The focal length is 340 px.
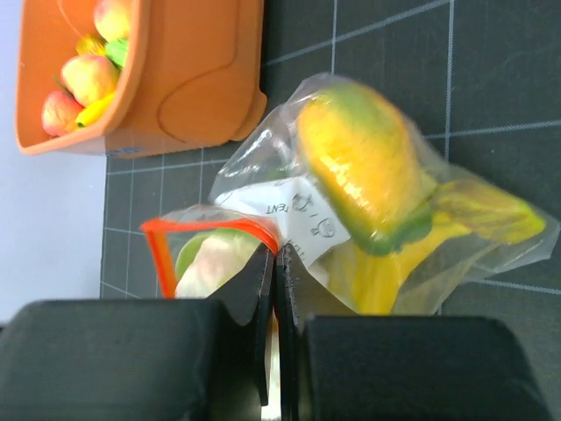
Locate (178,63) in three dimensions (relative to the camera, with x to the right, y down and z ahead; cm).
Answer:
(-8.8, -12.5, 29.1)

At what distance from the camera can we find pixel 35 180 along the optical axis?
2.083ft

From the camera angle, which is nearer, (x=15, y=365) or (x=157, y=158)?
(x=15, y=365)

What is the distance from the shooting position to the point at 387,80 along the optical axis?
11.71 inches

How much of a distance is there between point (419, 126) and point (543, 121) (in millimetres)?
82

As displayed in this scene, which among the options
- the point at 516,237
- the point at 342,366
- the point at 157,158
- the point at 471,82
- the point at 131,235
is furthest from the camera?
the point at 131,235

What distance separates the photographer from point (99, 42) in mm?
524

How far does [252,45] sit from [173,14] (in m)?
0.099

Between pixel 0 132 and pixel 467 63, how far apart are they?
2.363ft

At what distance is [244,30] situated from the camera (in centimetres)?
34.8

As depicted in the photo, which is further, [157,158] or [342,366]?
[157,158]

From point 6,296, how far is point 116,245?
0.684ft

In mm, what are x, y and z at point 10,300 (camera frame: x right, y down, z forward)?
(-492, 164, 617)

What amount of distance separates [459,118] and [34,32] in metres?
0.593

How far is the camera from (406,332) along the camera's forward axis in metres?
0.034

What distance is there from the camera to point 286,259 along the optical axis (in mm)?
118

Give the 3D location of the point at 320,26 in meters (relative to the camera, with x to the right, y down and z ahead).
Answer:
(0.039, -0.187, 0.347)

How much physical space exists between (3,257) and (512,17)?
78.5 centimetres

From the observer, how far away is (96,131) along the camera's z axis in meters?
0.297

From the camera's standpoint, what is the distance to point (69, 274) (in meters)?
0.685

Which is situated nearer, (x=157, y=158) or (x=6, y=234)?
(x=157, y=158)

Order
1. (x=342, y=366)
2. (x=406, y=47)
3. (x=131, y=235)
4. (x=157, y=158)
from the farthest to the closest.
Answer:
(x=131, y=235), (x=157, y=158), (x=406, y=47), (x=342, y=366)

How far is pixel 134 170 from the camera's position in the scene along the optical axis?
1.978 feet
